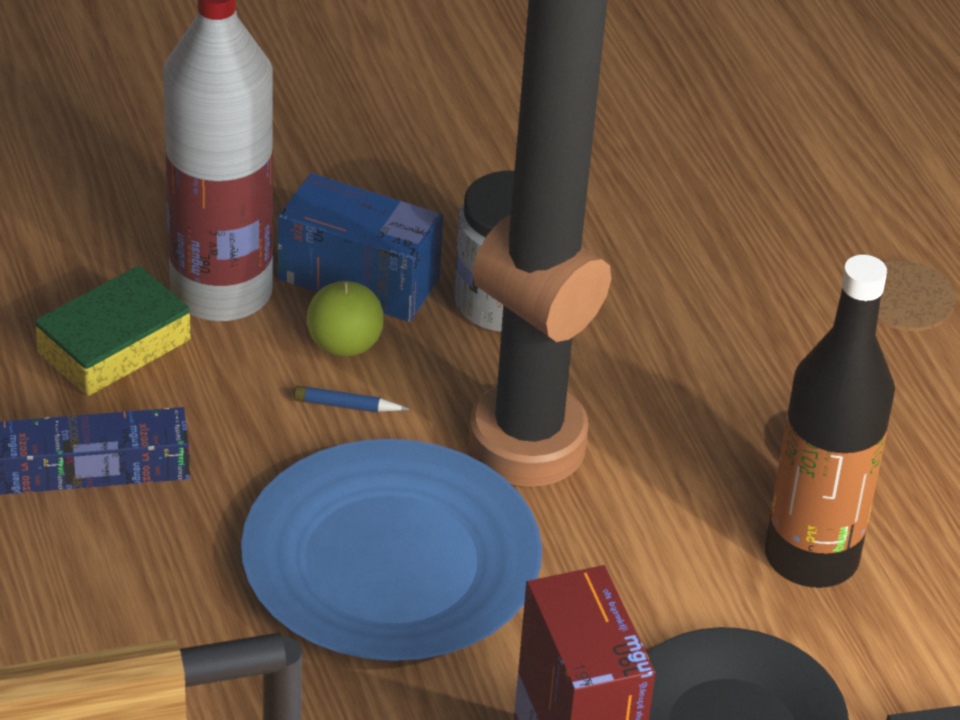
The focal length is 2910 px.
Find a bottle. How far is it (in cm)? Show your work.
Pixel: (833, 441)
Endpoints: (788, 411), (886, 430)
Span in pixels = sqrt((886 - 788)**2 + (430 - 411)**2) = 100 px
Actual span ~ 7.4 cm
Depth = focal length * actual span / span in pixels = 2910 * 7.4 / 100 = 215.3 cm
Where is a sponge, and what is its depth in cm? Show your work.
Pixel: (113, 330)
Endpoints: (51, 363), (174, 295)
Span in pixels = sqrt((174 - 51)**2 + (363 - 295)**2) = 141 px
Actual span ~ 11.7 cm
Depth = focal length * actual span / span in pixels = 2910 * 11.7 / 141 = 241.5 cm
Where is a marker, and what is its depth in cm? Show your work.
Pixel: (344, 400)
Endpoints: (294, 392), (408, 409)
Span in pixels = sqrt((408 - 294)**2 + (409 - 392)**2) = 115 px
Actual span ~ 9.4 cm
Depth = focal length * actual span / span in pixels = 2910 * 9.4 / 115 = 237.9 cm
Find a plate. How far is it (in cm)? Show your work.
Pixel: (391, 549)
Endpoints: (242, 550), (541, 550)
Span in pixels = 541 - 242 = 299 px
Actual span ~ 23.2 cm
Depth = focal length * actual span / span in pixels = 2910 * 23.2 / 299 = 225.8 cm
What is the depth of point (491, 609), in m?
2.226
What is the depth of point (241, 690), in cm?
217.4
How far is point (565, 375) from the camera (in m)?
2.298
